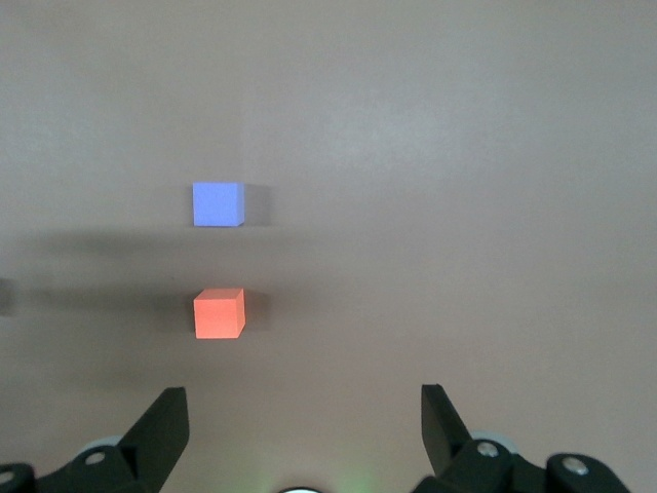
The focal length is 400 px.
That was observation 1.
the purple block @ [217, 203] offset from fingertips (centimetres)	left 14.4 / up 7.5 / forward 40.5
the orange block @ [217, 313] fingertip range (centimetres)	44.3
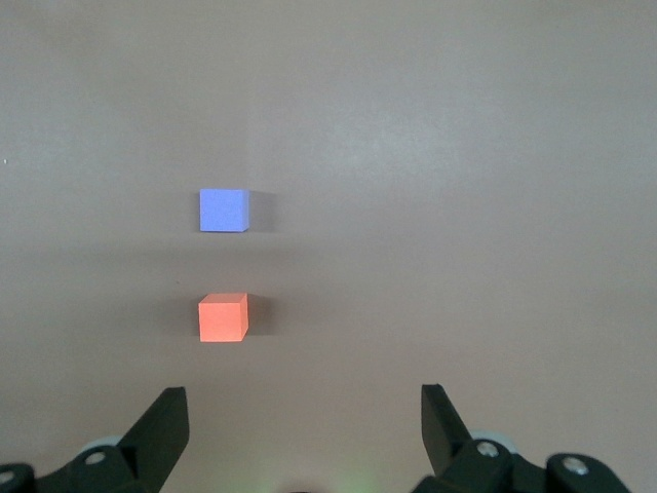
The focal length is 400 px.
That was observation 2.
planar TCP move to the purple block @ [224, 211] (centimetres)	left 13.9 / up 6.5
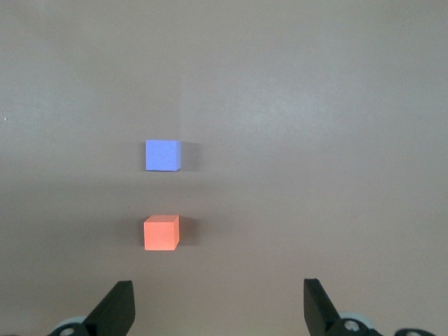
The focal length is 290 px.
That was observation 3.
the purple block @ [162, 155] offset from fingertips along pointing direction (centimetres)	42.5
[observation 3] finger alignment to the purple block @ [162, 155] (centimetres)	left 13.6 / up 6.1
